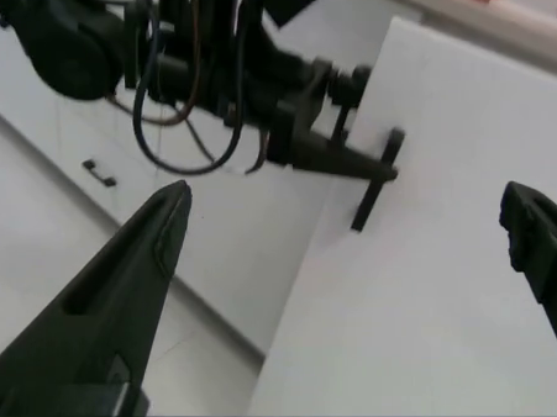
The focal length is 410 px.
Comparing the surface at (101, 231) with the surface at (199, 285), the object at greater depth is the surface at (101, 231).
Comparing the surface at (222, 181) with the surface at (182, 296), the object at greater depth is the surface at (182, 296).
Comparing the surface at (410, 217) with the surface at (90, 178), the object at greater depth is the surface at (90, 178).
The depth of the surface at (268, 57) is 29.8 centimetres.
